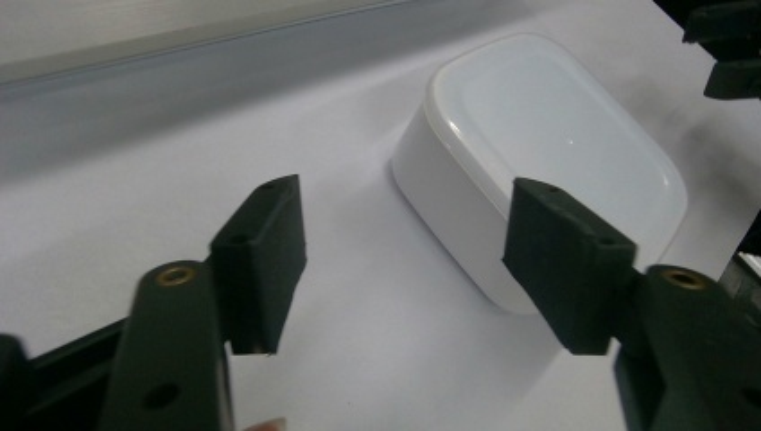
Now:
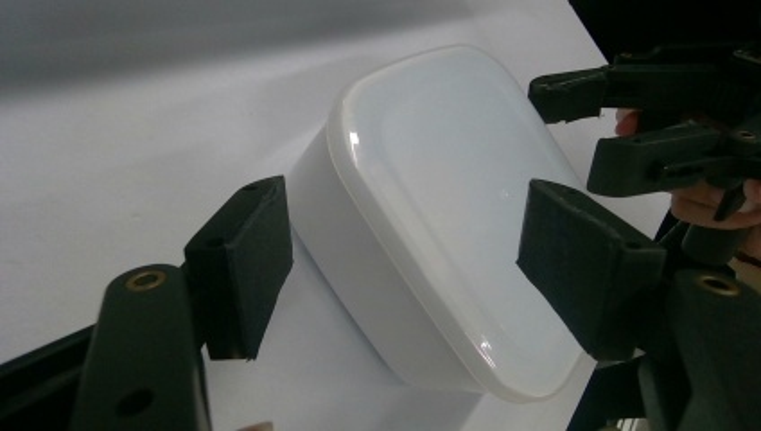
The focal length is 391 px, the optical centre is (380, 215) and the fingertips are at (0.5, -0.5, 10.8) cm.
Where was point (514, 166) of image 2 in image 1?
[578, 122]
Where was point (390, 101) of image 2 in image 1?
[468, 79]
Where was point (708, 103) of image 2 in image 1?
out of view
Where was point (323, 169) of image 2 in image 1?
[423, 133]
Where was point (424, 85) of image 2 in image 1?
[495, 66]
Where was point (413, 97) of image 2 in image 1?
[487, 75]
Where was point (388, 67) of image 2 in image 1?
[466, 55]
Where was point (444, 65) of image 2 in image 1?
[510, 49]
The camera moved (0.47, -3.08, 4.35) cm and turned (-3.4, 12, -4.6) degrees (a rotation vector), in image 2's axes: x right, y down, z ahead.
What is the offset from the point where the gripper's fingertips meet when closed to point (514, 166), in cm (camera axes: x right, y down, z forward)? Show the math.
Match in image 1: (578, 122)
Lens distortion: small
With the camera's turn undone = (578, 122) rotated by (3.4, -12, 4.6) degrees = (493, 118)
Shift in y = 118 - 166 = -48 px
Pixels from centre = 118 - 215 = -97 px
Depth = (focal length * move down - pixels from centre * move ahead) / shift = (391 * (-3.08) - (-97) * 4.35) / (-48) = (-1204.28 - (-421.95)) / (-48) = -782.33 / (-48) = 16.3 cm
Right of the camera = (x - centre x) * depth / focal length = (514 - 380) * 16.3 / 391 = 5.6 cm
Down from the camera = (y - centre y) * depth / focal length = (166 - 215) * 16.3 / 391 = -2.0 cm
From the fingertips = (right, down, depth) - fingertips = (5.6, -2.0, 16.3) - (0.5, -0.5, 10.8) = (5.1, -1.5, 5.5) cm
Between the fingers? no
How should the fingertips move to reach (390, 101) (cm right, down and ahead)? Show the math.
Match in image 1: (468, 79)
Lens distortion: small
With the camera's turn undone = (468, 79) rotated by (3.4, -12, 4.6) degrees = (397, 61)
Shift in y = 61 - 101 = -40 px
Pixels from centre = 61 - 215 = -154 px
Depth = (focal length * move down - pixels from centre * move ahead) / shift = (391 * (-3.08) - (-154) * 4.35) / (-40) = (-1204.28 - (-669.9)) / (-40) = -534.38 / (-40) = 13.4 cm
Right of the camera = (x - centre x) * depth / focal length = (390 - 380) * 13.4 / 391 = 0.3 cm
Down from the camera = (y - centre y) * depth / focal length = (101 - 215) * 13.4 / 391 = -3.9 cm
From the fingertips = (right, down, depth) - fingertips = (0.3, -3.9, 13.4) - (0.5, -0.5, 10.8) = (-0.2, -3.4, 2.6) cm
Between the fingers? no
